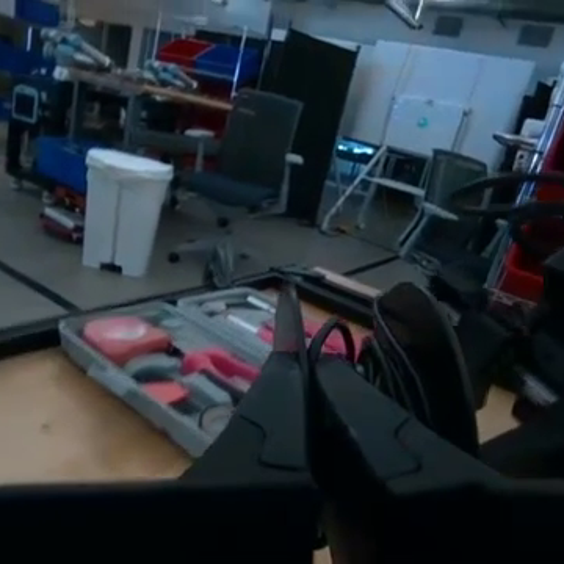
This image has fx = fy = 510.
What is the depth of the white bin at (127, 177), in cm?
261.9
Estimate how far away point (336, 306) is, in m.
0.658
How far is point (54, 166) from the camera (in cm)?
319.0
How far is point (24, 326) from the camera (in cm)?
41.2
